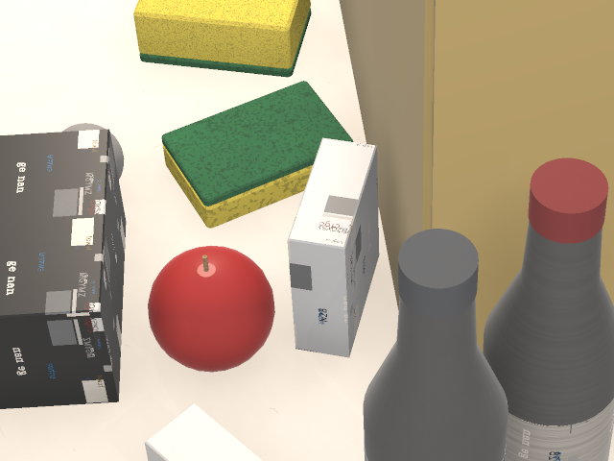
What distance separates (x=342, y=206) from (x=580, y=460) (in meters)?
0.187

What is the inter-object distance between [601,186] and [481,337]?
0.562 ft

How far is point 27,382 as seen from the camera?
0.873 meters

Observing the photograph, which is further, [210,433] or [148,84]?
[148,84]

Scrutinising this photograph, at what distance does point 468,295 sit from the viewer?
2.096 feet

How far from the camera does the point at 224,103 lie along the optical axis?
3.412 feet

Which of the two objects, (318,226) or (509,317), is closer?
(509,317)

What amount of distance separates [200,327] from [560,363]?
0.222 meters

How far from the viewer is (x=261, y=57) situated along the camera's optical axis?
1044 mm

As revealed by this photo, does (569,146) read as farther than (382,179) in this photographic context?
No

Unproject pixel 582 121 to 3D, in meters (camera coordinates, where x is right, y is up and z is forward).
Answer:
(0.116, 0.046, 0.716)

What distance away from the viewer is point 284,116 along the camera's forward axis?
99.3 cm

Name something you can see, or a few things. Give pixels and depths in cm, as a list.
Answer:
- box (334, 247): 84.0 cm
- bottle (557, 324): 69.4 cm

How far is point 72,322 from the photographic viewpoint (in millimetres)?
840

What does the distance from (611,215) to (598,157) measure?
39 mm

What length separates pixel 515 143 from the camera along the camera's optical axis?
28.39 inches

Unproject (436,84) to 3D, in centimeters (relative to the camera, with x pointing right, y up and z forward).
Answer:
(5.2, 5.9, 69.1)

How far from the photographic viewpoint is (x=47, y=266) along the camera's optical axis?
2.805 feet
